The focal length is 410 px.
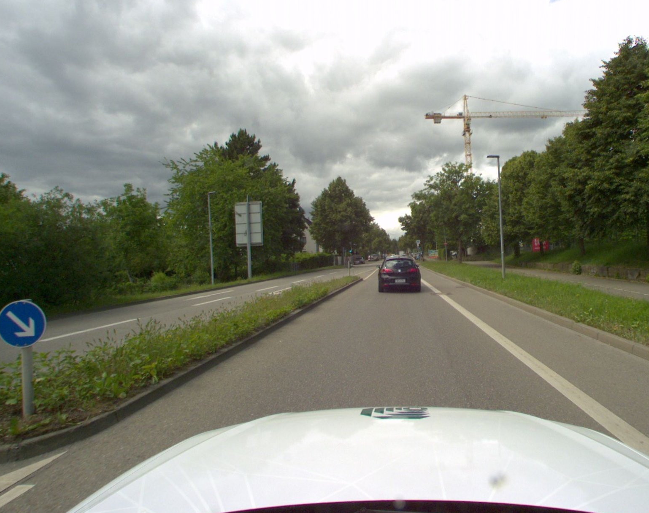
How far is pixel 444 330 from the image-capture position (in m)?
7.99

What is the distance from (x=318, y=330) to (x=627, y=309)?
20.8ft

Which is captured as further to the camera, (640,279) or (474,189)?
(474,189)

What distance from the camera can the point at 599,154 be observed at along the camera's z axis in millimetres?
18922

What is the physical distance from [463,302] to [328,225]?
1895 inches

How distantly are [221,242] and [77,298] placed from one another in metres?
20.7

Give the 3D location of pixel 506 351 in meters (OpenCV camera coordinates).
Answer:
(2.84, 1.46, 6.00)

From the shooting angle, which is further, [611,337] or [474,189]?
[474,189]

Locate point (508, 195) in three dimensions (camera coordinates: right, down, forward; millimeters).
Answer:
(16994, -5542, 35274)

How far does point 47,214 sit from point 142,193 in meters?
43.9

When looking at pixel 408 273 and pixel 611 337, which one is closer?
pixel 611 337

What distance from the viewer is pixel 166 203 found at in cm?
3999

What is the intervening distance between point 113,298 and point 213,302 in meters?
4.28

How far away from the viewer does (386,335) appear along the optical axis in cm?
774

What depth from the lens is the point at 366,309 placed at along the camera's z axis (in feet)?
37.4

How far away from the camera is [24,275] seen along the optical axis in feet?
45.8

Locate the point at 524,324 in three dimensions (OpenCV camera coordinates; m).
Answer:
(4.26, 1.42, 8.15)

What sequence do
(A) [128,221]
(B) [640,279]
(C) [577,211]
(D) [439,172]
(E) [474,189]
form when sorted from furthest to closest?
(A) [128,221]
(D) [439,172]
(E) [474,189]
(C) [577,211]
(B) [640,279]

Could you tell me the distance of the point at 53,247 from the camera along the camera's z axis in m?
14.7

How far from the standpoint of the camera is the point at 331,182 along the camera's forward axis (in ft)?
201

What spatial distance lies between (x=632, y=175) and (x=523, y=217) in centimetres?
1637

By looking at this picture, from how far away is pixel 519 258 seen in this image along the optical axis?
43.4 m

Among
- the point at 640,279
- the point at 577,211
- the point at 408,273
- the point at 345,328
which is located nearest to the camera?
the point at 345,328
